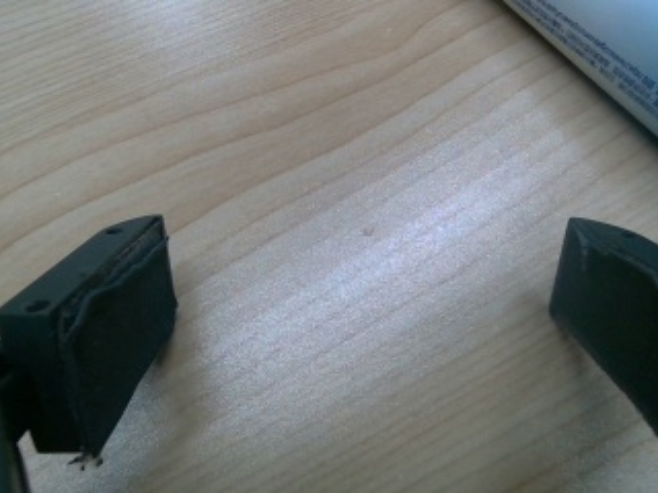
Of the two, point x=83, y=434 and point x=622, y=148, the one nearest the camera is point x=83, y=434.
The camera sees point x=323, y=411 at a depth of 9.5 centimetres.
From the lens, point x=206, y=339 is about 10.1 centimetres away.
The distance between the camera and point x=235, y=300 comes out to 10.5 centimetres.
The vector from point x=206, y=339 to point x=323, y=411 has a length of 3.1 centimetres.
Looking through the camera, point x=200, y=208 is about 11.4 centimetres away.
The z-distance from the camera to point x=223, y=204 is 11.4 centimetres.
